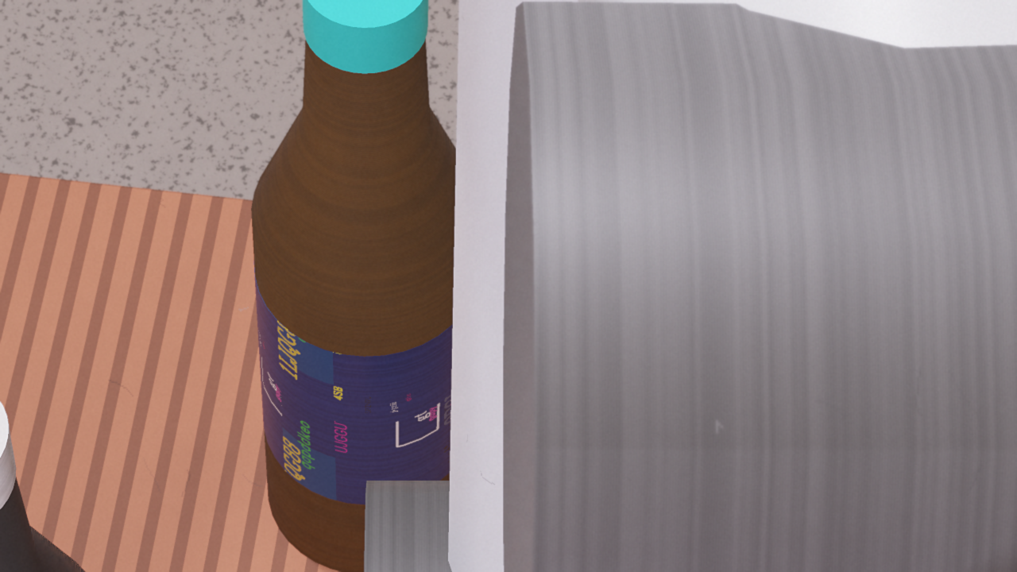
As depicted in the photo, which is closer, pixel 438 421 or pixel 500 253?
pixel 500 253

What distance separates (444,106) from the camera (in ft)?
7.275

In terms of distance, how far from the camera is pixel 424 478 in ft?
2.893

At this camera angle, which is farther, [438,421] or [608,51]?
[438,421]

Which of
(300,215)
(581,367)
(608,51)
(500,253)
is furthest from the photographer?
(300,215)

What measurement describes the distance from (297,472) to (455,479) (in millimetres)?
261

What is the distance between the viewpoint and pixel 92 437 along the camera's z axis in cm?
94.1

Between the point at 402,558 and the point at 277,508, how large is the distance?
0.274m

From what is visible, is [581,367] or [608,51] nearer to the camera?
[581,367]

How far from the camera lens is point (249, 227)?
986 mm

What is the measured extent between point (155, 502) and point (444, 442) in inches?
4.07

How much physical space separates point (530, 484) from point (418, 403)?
46.7 cm

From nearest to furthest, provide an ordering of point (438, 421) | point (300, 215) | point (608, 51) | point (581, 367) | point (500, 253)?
point (581, 367) < point (608, 51) < point (500, 253) < point (300, 215) < point (438, 421)

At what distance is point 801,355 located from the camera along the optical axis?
373 mm

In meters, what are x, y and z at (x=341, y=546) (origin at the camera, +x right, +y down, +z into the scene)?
(-0.048, 0.074, 0.905)

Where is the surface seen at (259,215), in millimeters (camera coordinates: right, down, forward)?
(-64, -18, 812)

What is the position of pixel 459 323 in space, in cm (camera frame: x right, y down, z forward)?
(-0.9, 0.7, 60.1)

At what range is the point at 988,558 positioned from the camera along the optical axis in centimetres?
37.5

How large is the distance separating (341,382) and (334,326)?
1.02 inches

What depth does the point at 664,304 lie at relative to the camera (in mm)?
373

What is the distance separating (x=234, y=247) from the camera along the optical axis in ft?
3.220

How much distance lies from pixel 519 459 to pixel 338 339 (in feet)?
1.329

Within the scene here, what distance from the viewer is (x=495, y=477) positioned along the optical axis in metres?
0.603
